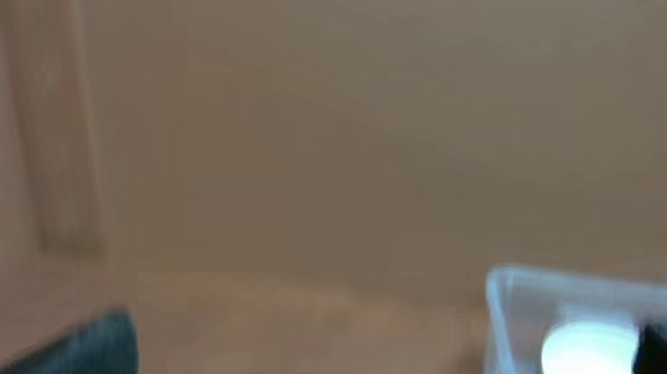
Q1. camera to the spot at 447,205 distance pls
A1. 68.6 cm.

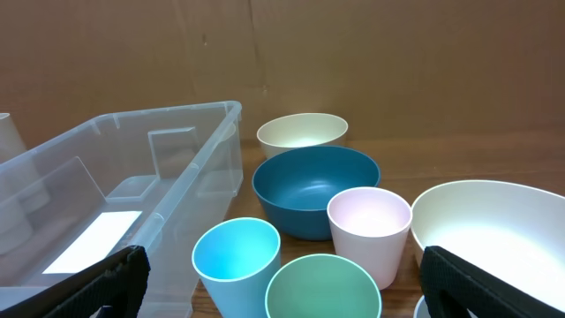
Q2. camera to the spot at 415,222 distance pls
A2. 29.5 cm.

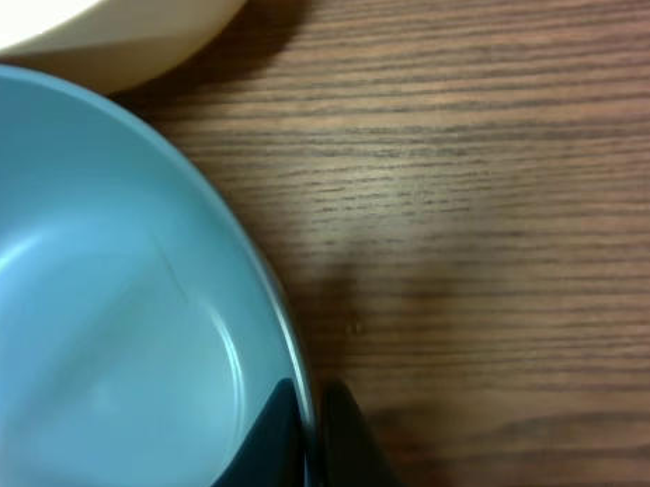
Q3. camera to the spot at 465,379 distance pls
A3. 14.2 cm.

